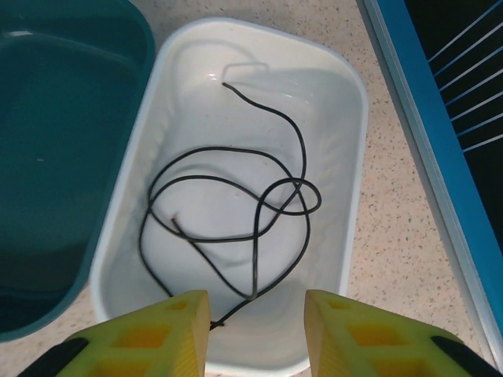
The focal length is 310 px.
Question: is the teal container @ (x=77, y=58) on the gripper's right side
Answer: no

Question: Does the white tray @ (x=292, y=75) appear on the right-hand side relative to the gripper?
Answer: yes

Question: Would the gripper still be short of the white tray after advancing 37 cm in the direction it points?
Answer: no

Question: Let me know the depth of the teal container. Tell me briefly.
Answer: Approximately 27.2 cm.

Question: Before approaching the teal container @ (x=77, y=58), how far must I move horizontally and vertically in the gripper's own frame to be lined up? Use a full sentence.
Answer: Move the gripper 15.9 cm to the left and 5.9 cm up.

